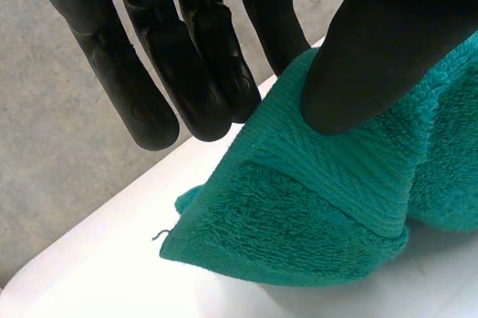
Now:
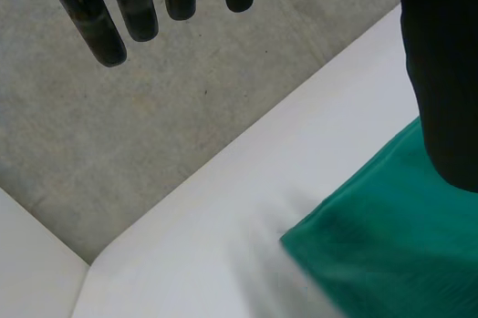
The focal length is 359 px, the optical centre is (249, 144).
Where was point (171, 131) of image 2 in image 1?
[98, 147]
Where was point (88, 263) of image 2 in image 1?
[1, 287]
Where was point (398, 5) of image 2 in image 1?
[321, 38]
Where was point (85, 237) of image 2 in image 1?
out of view
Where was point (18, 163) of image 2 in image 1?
out of view
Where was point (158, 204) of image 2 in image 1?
[82, 221]
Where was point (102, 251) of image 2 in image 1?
[17, 272]
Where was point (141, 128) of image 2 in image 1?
[67, 143]
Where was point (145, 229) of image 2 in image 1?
[67, 248]
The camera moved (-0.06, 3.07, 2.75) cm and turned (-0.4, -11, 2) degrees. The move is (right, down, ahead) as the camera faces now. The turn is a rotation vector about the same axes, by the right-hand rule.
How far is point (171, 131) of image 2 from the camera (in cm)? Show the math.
Match in image 1: (98, 147)
Lens distortion: small
Without the rotation = (98, 147) rotated by (0.4, 11, -2) degrees = (174, 148)
Shift in y = 148 - 131 = 17 px
Pixels from centre = 148 - 144 = 4 px
Depth = (focal length * move down - pixels from centre * move ahead) / shift = (359 * 3.07 - 4 * 2.75) / 17 = (1102.13 - 11) / 17 = 1091.13 / 17 = 64.2 cm
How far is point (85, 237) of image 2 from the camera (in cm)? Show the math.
Match in image 1: out of view, so can't triangulate
Depth by eye ≈ 62.9 cm
